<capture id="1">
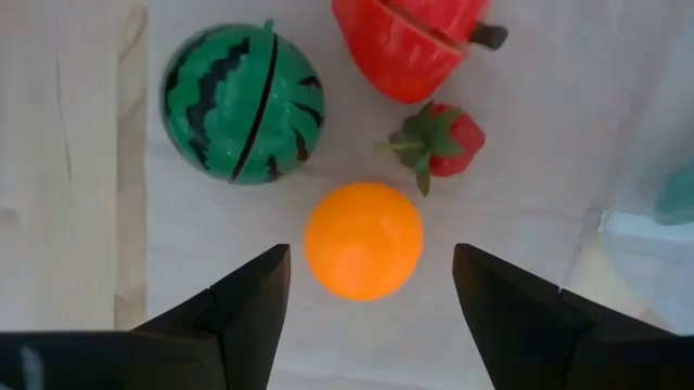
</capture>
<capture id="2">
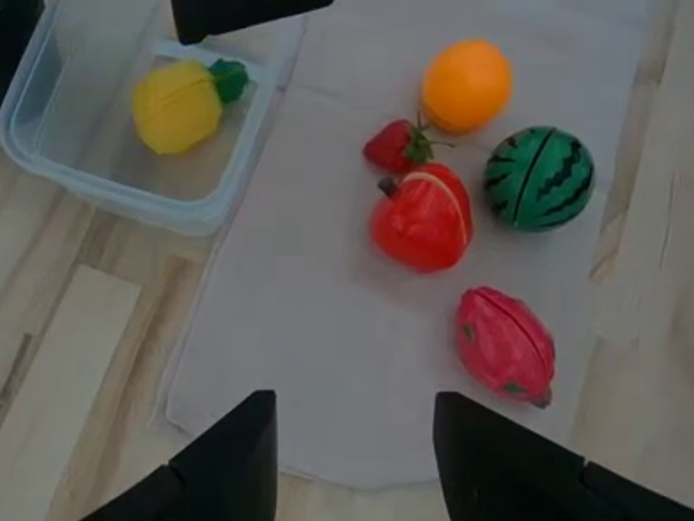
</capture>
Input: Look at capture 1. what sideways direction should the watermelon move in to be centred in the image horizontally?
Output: right
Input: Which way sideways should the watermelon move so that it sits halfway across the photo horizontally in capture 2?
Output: left
